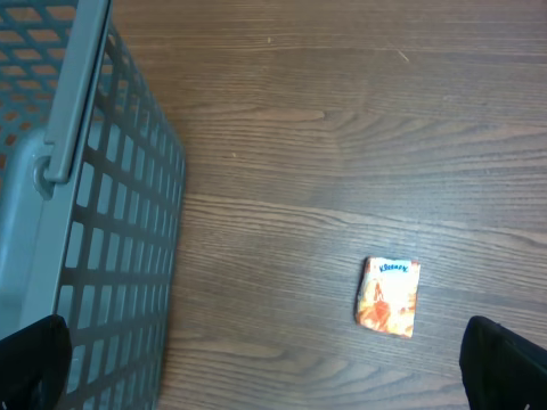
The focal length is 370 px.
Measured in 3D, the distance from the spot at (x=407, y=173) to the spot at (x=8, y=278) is 20.0 inches.
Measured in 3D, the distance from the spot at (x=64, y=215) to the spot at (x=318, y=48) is 15.8 inches.
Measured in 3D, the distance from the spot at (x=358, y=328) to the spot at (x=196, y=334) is 7.2 inches.
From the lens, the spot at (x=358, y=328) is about 15.9 inches away.
